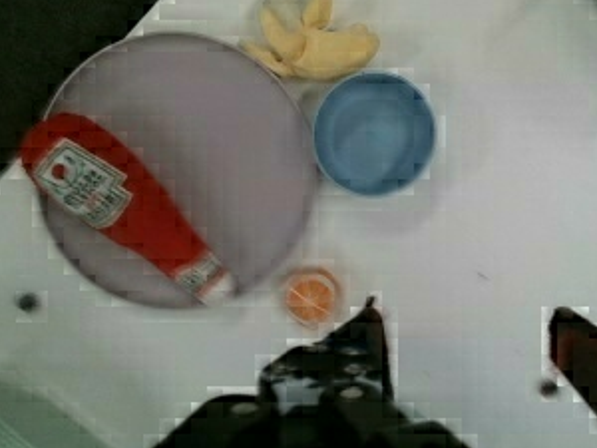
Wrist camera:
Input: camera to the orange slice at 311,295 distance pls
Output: Roughly 59.2cm from the viewpoint.
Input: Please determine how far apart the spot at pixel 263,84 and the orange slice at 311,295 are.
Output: Approximately 20.5cm.
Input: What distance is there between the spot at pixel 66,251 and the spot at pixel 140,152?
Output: Roughly 11.7cm in a straight line.
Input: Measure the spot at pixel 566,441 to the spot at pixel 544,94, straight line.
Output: Somewhere around 33.6cm.
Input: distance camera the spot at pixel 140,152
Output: Looks like 58.9cm.
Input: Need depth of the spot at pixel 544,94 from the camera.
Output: It's 58.2cm away.
